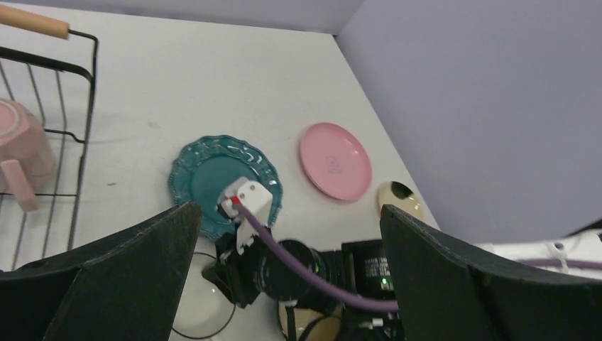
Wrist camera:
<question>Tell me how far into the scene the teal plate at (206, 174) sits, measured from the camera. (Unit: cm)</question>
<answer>approx. 54.6 centimetres</answer>
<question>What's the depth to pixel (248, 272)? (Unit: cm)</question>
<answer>approx. 35.8 centimetres</answer>
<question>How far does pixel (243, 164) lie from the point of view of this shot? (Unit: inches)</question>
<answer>approx. 23.4 inches</answer>
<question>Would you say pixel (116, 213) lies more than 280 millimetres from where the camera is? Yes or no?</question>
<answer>yes</answer>
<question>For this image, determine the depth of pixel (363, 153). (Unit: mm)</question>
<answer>approx. 767 millimetres</answer>
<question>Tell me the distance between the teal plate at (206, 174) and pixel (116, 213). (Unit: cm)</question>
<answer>approx. 15.2 centimetres</answer>
